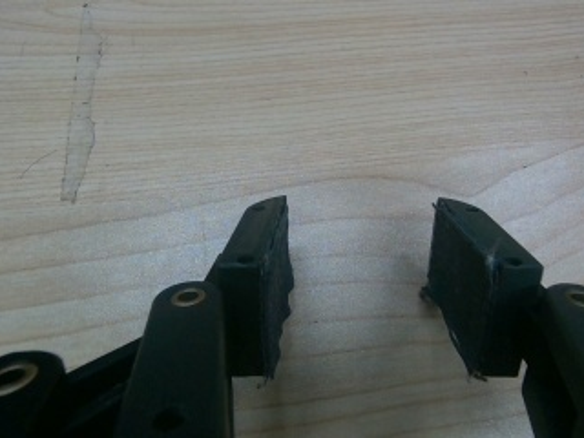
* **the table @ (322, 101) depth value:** 140 mm
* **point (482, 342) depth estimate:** 70 mm
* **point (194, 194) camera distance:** 127 mm
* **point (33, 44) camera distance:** 162 mm
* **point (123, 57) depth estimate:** 156 mm
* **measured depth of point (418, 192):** 121 mm
